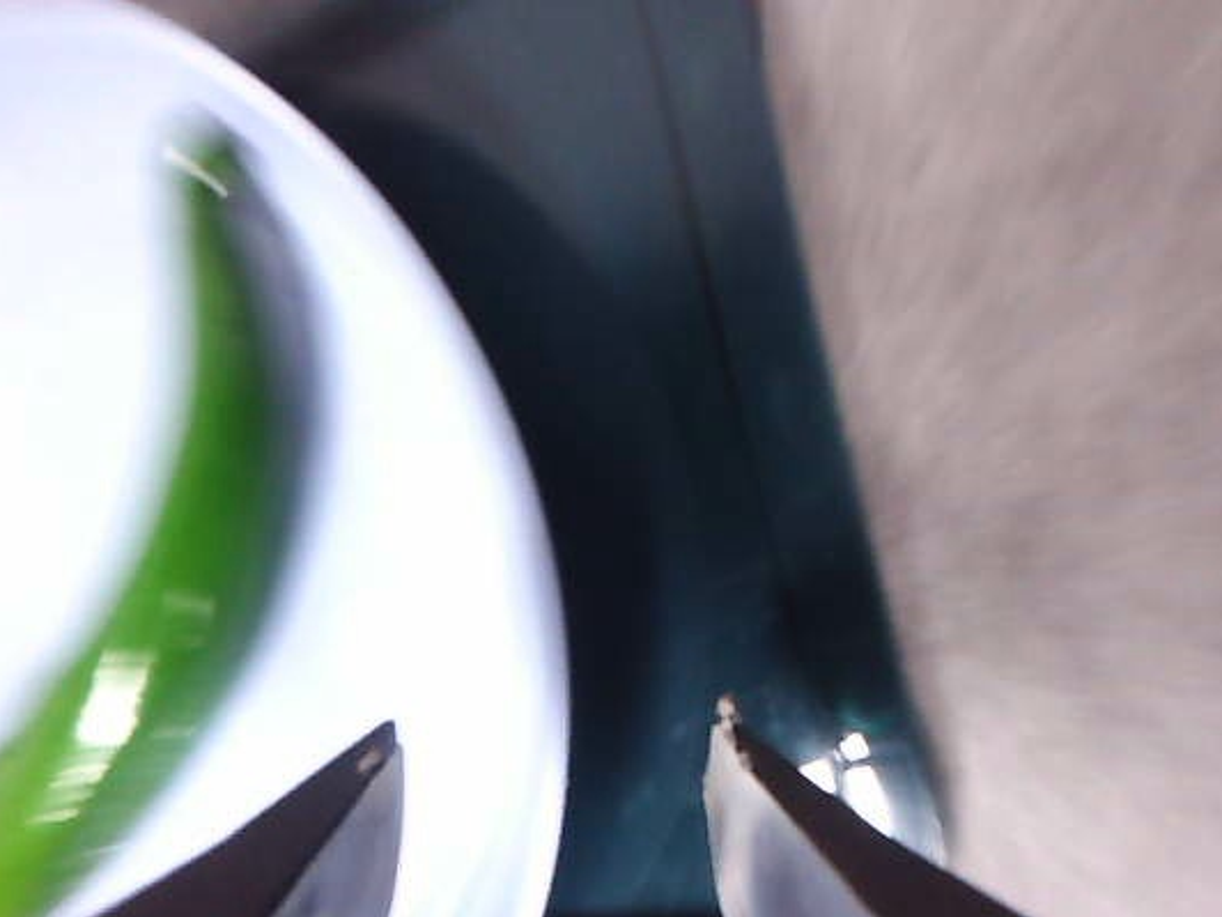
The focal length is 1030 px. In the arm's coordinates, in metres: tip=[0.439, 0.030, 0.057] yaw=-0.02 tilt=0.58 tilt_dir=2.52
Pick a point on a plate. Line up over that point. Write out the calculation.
Plate: at (1, 373)
Going straight down, the gripper lands at: (686, 729)
Error right in the picture ~ -0.143 m
Error up in the picture ~ 0.059 m
Picture right, in the arm's axes = (cos(yaw), sin(yaw)) = (cos(-0.02), sin(-0.02)) = (1.000, -0.020)
Picture up, in the arm's axes = (-sin(yaw), cos(yaw)) = (0.020, 1.000)
Move = error right * picture right + error up * picture up = -0.143 * (1.000, -0.020) + 0.059 * (0.020, 1.000) = (-0.142, 0.062) m
New position = tip + move = (0.439, 0.030) + (-0.142, 0.062) = (0.297, 0.092) m
Length of the move = sqrt((-0.142)**2 + 0.062**2) = 0.155 m
Lined up to begin with (within 0.02 m)? 0.155 >= 0.02, so no
